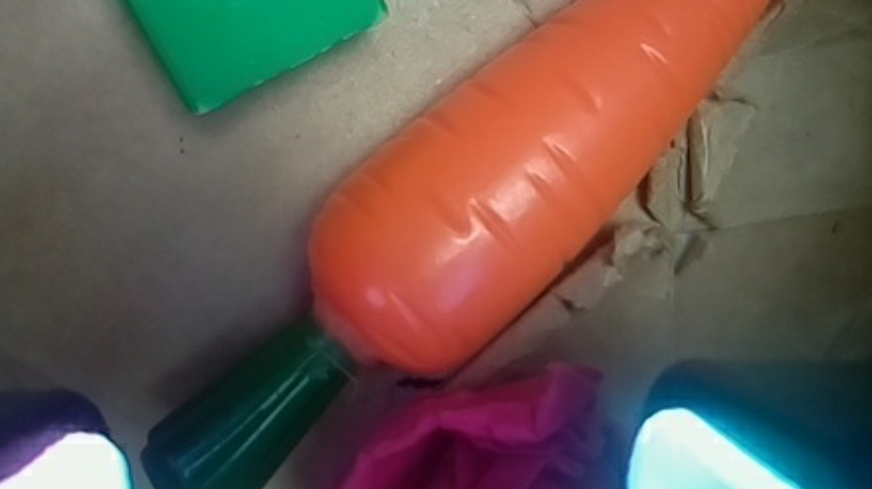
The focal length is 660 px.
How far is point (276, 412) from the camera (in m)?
0.09
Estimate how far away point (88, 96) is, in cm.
9.2
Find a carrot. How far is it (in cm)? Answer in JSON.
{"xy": [470, 210], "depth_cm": 8.2}
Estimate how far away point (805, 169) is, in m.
0.11
